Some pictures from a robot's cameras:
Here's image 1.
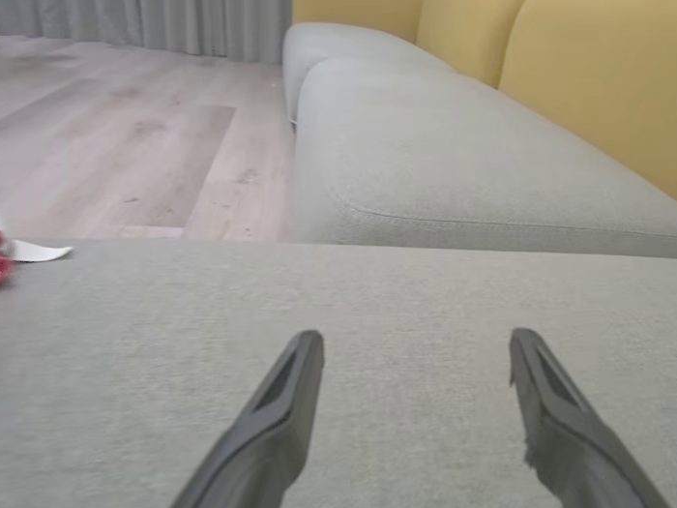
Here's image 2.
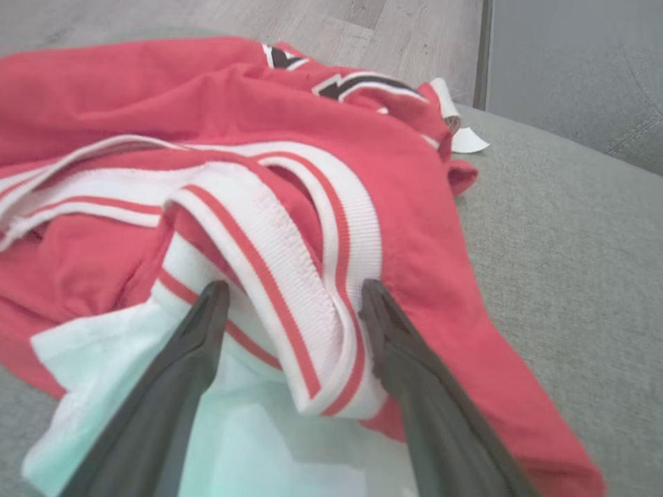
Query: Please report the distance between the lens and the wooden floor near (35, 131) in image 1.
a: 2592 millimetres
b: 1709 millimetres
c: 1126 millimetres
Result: b
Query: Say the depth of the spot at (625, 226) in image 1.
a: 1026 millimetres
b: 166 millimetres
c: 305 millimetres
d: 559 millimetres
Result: d
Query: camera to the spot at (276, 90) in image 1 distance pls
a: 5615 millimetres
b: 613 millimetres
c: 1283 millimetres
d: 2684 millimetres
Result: d
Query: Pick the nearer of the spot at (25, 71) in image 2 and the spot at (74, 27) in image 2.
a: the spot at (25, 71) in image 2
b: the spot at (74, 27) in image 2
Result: a
